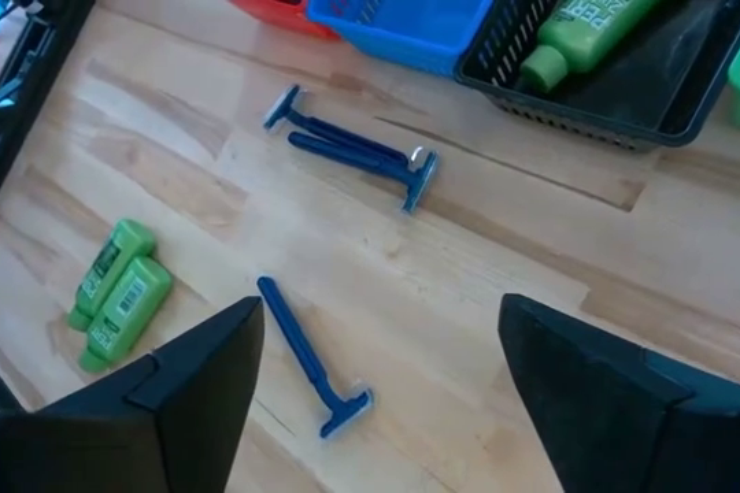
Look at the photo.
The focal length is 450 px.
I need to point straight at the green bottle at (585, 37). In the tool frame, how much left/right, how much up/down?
Right: 114mm, up: 77mm.
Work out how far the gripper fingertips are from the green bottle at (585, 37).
214mm.
